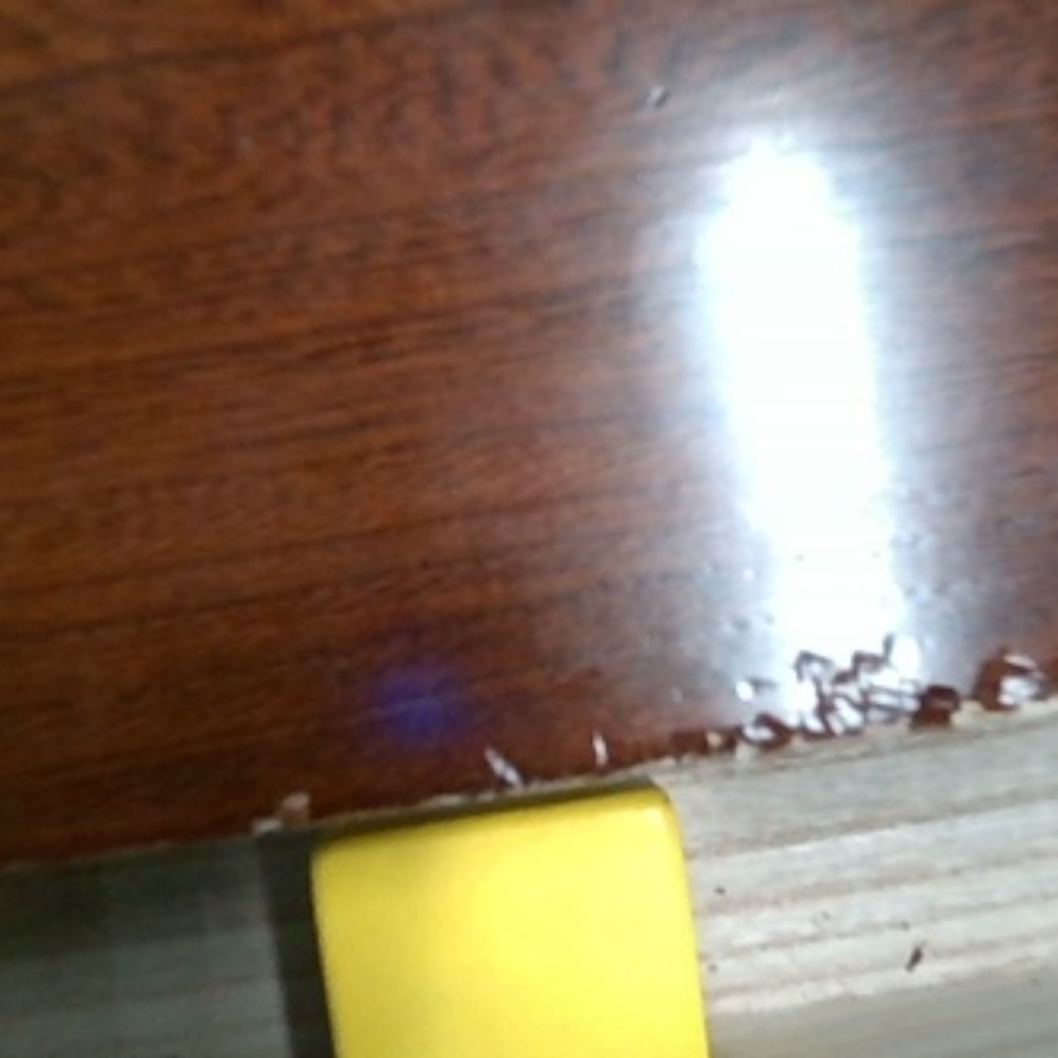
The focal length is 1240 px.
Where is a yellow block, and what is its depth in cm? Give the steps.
Pixel: (508, 948)
Endpoints: (332, 1020), (694, 962)
Apparent size = sqrt((694 - 332)**2 + (1020 - 962)**2) = 367 px
True size ~ 4.9 cm
Distance from the camera = focal length * true size / apparent size = 1240 * 4.9 / 367 = 16.6 cm
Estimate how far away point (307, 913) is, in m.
0.20
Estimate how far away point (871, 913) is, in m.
0.22
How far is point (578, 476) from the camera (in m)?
0.12
